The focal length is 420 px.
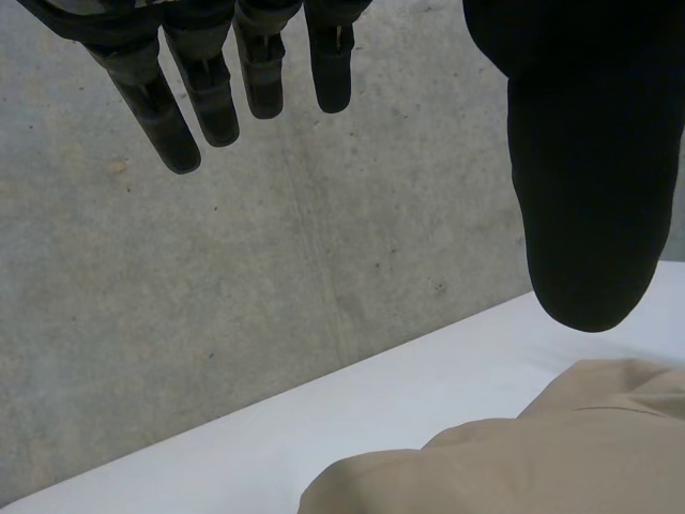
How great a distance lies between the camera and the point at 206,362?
66.0cm

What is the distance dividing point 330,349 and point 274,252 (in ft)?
0.639

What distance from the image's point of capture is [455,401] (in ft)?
1.735

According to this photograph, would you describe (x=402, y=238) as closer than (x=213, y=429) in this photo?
No

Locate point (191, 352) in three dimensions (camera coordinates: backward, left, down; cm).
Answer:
(-65.2, 23.7, 14.4)

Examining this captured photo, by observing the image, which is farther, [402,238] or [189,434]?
[402,238]

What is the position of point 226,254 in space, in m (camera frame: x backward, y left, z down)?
(-0.660, 0.184, -0.010)

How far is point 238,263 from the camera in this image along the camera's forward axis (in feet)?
2.187

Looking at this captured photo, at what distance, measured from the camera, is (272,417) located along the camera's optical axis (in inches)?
24.41

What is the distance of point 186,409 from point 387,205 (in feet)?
1.551

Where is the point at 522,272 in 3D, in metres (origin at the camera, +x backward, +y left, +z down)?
(-0.856, -0.367, 0.024)

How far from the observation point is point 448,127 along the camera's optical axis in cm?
77.5

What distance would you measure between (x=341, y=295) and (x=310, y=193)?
0.181 m

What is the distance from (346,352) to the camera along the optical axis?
73.9cm

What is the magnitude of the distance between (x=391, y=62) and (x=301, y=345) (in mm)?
512

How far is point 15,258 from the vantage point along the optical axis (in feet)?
1.861

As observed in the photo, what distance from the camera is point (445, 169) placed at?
0.779 m

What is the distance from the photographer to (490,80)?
79.8cm

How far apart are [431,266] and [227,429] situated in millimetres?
445

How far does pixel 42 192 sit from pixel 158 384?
0.320 metres
